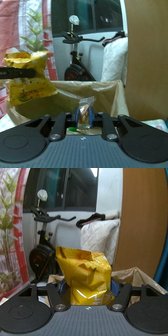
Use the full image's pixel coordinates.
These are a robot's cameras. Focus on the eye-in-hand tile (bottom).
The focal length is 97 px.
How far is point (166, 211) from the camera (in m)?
0.411
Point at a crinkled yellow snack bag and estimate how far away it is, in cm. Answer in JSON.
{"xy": [85, 271], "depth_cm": 10.5}
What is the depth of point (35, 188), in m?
1.184
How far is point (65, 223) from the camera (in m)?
1.229
